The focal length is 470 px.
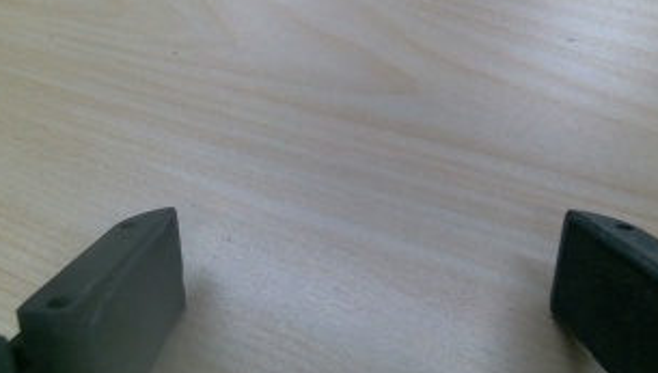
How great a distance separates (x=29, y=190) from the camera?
11.7 cm

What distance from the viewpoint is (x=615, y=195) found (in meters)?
0.117

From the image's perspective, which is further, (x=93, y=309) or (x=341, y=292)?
(x=341, y=292)

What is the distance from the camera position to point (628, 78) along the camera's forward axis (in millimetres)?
137

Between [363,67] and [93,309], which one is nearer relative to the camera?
[93,309]

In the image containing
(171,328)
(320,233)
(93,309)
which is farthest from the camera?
(320,233)

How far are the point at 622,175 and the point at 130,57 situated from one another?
0.141 metres

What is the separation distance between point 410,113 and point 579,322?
70 mm

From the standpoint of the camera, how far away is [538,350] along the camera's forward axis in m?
0.098

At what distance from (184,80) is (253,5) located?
3.7cm

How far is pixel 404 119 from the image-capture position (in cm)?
12.9

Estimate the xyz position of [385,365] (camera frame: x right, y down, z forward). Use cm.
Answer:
(1.2, 3.7, 9.6)

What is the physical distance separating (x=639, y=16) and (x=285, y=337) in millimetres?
148

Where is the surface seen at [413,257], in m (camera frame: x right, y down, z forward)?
(0.020, 0.017, 0.108)

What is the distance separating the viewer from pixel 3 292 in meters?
0.104

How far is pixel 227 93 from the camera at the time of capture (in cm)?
13.4

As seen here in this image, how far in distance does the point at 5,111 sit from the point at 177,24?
5.5 centimetres

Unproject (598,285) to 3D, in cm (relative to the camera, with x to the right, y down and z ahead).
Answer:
(4.4, 1.6, 7.5)

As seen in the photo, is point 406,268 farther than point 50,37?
No

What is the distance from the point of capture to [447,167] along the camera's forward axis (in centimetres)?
12.1

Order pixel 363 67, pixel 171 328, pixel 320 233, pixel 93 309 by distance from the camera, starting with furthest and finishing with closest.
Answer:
pixel 363 67 > pixel 320 233 > pixel 171 328 > pixel 93 309

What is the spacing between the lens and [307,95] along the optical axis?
0.133 meters

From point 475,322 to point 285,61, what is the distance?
8.9 cm
